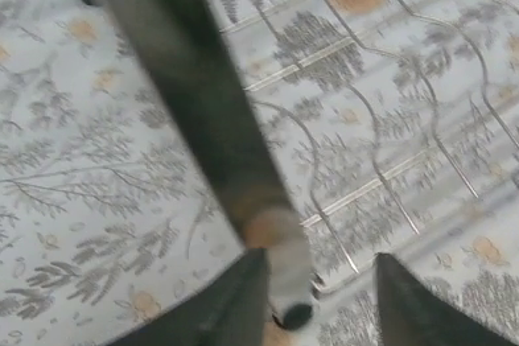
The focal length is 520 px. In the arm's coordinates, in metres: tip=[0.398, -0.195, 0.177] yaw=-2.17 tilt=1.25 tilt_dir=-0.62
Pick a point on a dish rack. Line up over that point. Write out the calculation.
Dish rack: at (465, 44)
Going straight down, the gripper lands at: (306, 332)
Error right in the picture ≈ 0.107 m
Error up in the picture ≈ 0.195 m
Picture right, in the arm's axes = (cos(yaw), sin(yaw)) = (cos(-2.17), sin(-2.17)) = (-0.564, -0.826)
Picture up, in the arm's axes = (-sin(yaw), cos(yaw)) = (0.826, -0.564)
Move = error right * picture right + error up * picture up = 0.107 * (-0.564, -0.826) + 0.195 * (0.826, -0.564) = (0.101, -0.198) m
Target = tip + move = (0.398, -0.195) + (0.101, -0.198) = (0.499, -0.393) m
Distance to move = sqrt(0.101^2 + (-0.198)^2) = 0.222 m
Lined up already (within 0.02 m)? 0.222 >= 0.02, so no
